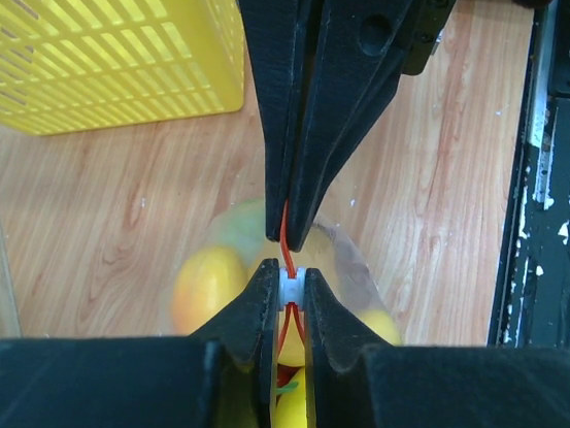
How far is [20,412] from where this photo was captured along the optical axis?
0.031 m

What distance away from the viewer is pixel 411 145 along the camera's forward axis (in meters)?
0.390

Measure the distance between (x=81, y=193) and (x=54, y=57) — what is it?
0.173 m

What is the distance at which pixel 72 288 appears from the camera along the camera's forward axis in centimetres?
41.8

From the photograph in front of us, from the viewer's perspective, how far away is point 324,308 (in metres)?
0.099

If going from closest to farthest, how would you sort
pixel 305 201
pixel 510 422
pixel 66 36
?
pixel 510 422
pixel 305 201
pixel 66 36

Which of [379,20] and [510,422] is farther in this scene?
[379,20]

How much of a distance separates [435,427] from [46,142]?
1.759 ft

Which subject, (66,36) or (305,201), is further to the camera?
(66,36)

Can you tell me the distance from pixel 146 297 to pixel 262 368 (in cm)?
34.6

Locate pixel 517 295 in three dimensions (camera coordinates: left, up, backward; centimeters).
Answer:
(-20.1, -7.0, -33.9)

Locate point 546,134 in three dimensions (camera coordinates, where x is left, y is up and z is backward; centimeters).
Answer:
(-24.6, 7.4, -36.9)

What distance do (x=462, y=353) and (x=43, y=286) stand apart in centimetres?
47.8

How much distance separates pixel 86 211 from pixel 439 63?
0.403 meters

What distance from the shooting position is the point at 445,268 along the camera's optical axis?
0.355m

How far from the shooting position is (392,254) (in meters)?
0.367

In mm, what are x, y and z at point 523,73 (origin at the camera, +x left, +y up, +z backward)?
(-234, 138, -388)

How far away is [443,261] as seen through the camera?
14.05 inches

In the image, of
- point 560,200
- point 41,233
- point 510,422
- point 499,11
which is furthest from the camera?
point 41,233

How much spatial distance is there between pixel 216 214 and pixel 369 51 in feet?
1.055

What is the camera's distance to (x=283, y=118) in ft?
0.391

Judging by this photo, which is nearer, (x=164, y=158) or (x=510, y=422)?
(x=510, y=422)

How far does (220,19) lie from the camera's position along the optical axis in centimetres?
32.2
